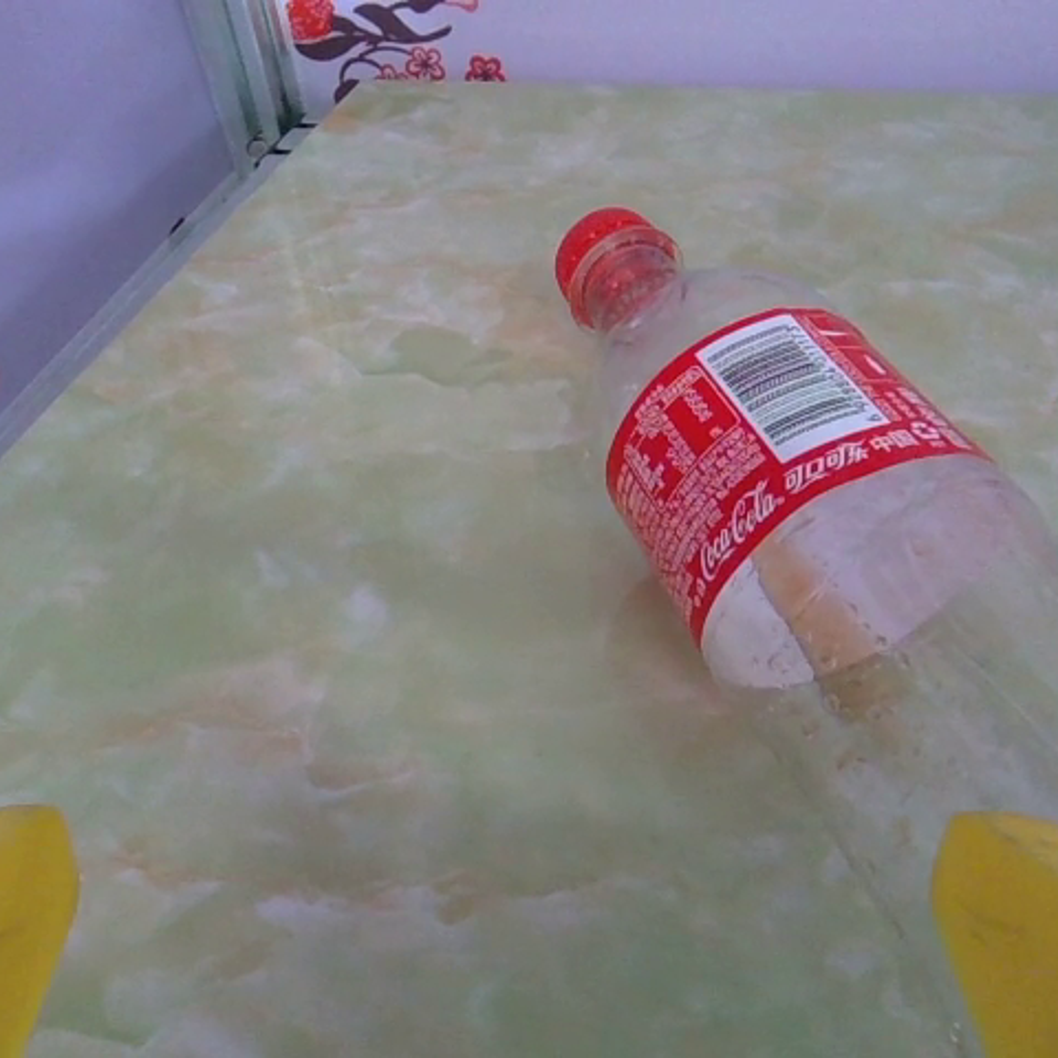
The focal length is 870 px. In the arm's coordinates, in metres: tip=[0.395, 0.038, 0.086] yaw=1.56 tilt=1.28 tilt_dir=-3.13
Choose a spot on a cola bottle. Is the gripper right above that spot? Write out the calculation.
Cola bottle: pixel (823, 530)
Spot straight below the gripper: (534, 998)
Offset right in the image ≈ 0.051 m
Offset up in the image ≈ 0.055 m
Image right, in the arm's axes = (cos(yaw), sin(yaw)) = (cos(1.56), sin(1.56)) = (0.011, 1.000)
Image up, in the arm's axes = (-sin(yaw), cos(yaw)) = (-1.000, 0.011)
Move = offset right × image right + offset up × image up = 0.051 × (0.011, 1.000) + 0.055 × (-1.000, 0.011) = (-0.054, 0.052) m
New position = tip + move = (0.395, 0.038) + (-0.054, 0.052) = (0.341, 0.090) m
Length of the move = √((-0.054)² + 0.052²) = 0.075 m
Lined up (within 0.02 m)? 0.075 ≥ 0.02, so no
